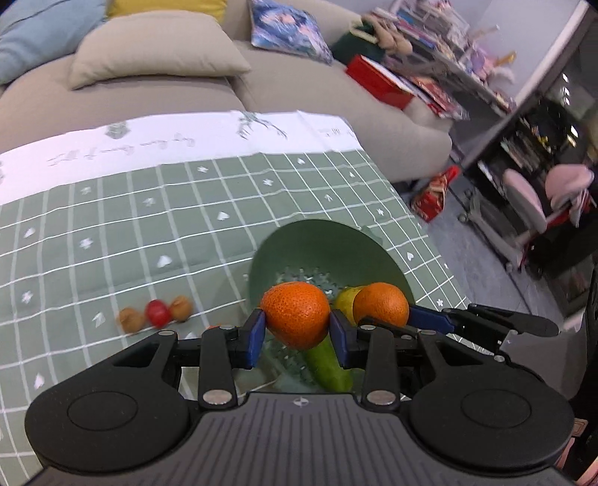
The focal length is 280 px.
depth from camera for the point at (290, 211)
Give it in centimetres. around 41.8 centimetres
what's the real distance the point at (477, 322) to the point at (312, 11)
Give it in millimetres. around 1401 millimetres
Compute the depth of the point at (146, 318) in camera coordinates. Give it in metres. around 0.249 metres
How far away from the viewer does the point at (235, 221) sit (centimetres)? around 37.0 centimetres
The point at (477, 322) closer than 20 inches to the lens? yes
